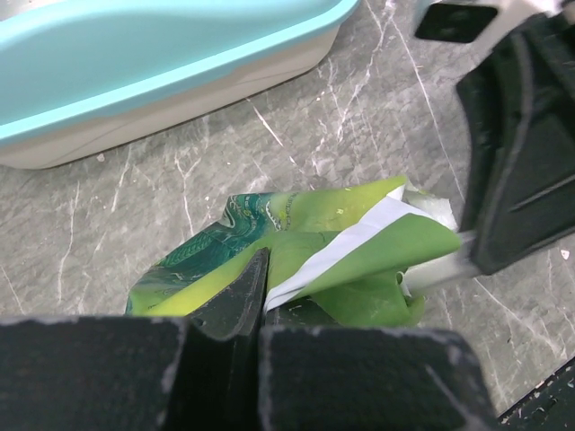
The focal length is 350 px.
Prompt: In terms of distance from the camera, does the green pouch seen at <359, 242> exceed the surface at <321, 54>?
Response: No.

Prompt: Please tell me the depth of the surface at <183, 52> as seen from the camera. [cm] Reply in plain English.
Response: 30.5 centimeters from the camera.

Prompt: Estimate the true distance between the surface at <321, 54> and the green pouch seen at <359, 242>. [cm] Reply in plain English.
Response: Best guess: 34.6 centimeters.

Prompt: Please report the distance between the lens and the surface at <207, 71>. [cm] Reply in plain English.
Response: The camera is 31.7 centimeters from the surface at <207, 71>.

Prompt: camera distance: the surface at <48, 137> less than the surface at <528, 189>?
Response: No.

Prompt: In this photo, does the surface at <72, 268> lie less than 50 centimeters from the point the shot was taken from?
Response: Yes.

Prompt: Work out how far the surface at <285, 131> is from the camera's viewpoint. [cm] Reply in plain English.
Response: Maybe 40.1 centimeters.

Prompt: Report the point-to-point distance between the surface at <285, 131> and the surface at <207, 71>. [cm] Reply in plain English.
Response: It comes to 11.5 centimeters.

